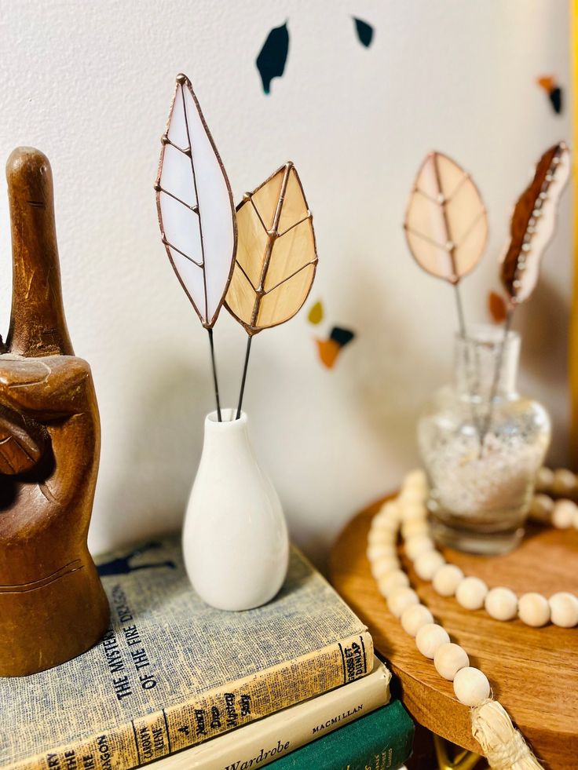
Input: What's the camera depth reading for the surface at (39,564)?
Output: About 0.430 m
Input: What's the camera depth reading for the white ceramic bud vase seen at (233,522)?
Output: About 0.471 m
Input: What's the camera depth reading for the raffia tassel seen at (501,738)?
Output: About 0.423 m
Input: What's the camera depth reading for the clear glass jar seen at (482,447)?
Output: About 0.545 m
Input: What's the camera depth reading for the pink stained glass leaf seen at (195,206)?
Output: About 0.427 m
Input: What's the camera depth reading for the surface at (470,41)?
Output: About 0.582 m
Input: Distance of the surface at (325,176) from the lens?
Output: About 0.551 m
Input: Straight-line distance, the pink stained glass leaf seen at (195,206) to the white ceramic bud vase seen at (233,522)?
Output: About 0.168 m
